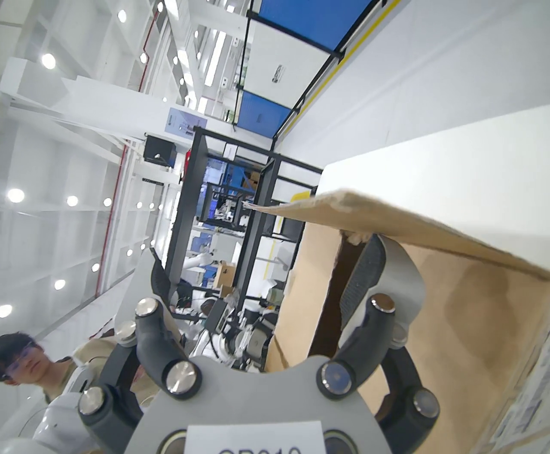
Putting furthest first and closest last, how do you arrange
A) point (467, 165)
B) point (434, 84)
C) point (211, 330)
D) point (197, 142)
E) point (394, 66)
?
point (394, 66), point (434, 84), point (197, 142), point (211, 330), point (467, 165)

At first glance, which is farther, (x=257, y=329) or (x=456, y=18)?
(x=456, y=18)

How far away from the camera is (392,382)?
0.234 ft

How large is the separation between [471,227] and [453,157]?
0.112 meters

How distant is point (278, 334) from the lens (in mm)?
390

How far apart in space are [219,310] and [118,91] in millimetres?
3764

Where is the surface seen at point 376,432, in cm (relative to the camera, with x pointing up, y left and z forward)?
(-5.0, -2.5, 4.7)

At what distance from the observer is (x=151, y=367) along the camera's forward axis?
0.060 m

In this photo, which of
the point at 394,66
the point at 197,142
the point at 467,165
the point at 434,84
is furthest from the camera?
the point at 394,66

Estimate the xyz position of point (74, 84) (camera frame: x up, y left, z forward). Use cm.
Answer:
(198.8, 278.1, 264.7)

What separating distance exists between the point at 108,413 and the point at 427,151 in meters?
0.462

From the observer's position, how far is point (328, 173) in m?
0.739

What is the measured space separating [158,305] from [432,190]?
0.391m

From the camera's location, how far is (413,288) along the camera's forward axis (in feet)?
0.250

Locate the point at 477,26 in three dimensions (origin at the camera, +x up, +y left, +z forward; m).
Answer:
(1.005, -1.033, 0.874)

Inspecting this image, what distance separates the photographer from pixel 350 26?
6.455 ft

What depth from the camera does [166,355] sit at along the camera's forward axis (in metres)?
0.063

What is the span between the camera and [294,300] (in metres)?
0.353

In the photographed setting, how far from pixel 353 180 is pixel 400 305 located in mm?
537

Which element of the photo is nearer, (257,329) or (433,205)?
(433,205)

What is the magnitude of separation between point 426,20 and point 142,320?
6.991 feet

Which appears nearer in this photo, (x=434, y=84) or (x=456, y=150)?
(x=456, y=150)

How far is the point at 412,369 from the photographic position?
0.071 meters
